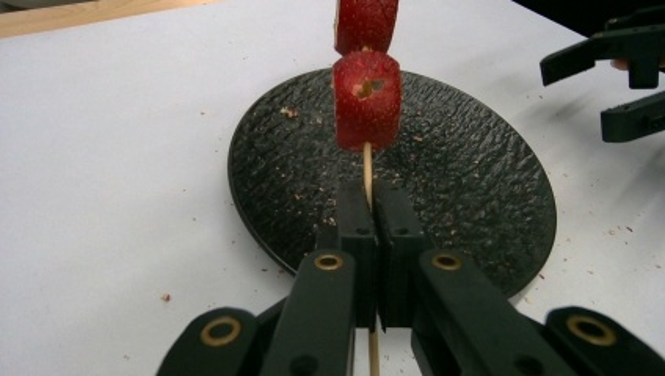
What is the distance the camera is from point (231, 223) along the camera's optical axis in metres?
0.202

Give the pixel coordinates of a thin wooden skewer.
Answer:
[366, 166]

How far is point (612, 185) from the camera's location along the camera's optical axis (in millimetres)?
263

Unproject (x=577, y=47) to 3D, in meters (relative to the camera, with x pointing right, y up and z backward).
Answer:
(0.200, 0.115, -0.276)

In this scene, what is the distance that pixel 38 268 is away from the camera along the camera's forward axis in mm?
173

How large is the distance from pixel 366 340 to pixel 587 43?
0.950 feet

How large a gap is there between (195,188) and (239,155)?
37 mm

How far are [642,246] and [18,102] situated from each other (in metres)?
0.450

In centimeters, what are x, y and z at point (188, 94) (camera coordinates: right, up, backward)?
(-11.6, 7.5, -27.2)

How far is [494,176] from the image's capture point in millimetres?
234

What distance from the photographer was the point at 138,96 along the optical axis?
0.265 m

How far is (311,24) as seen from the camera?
0.372 meters

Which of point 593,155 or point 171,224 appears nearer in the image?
point 171,224

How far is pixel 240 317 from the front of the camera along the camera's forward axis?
6.0 centimetres

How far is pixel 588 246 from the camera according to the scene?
0.730 feet

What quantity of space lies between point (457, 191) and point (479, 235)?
0.117 ft

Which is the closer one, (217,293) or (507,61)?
(217,293)
